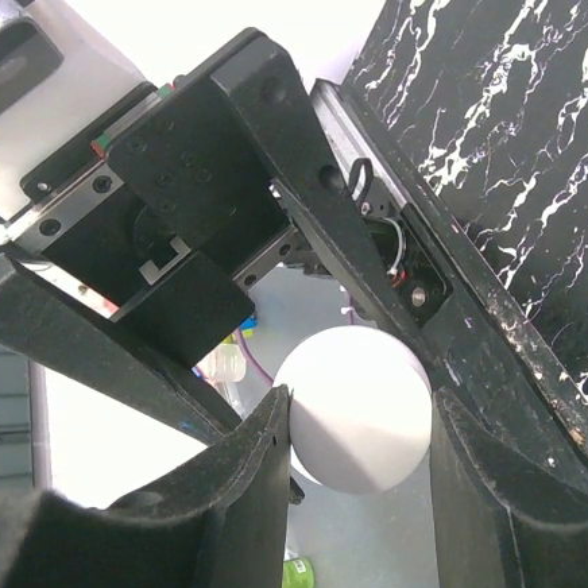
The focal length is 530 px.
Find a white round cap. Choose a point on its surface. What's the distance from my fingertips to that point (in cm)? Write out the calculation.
Where the fingertips would meet: at (364, 399), depth ≈ 14.9 cm
White round cap: at (362, 403), depth ≈ 13.8 cm
Ahead = object depth - fingertip depth = 13.8 - 14.9 = -1.1 cm
Right of the fingertips ≈ -0.1 cm
Down from the fingertips ≈ 0.0 cm
Straight-line distance = sqrt(ahead^2 + right^2 + down^2) = sqrt((-1.1)^2 + (-0.1)^2 + 0.0^2) = 1.1 cm
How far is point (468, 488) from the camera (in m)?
0.08
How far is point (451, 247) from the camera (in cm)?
53.9
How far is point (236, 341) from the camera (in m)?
0.93
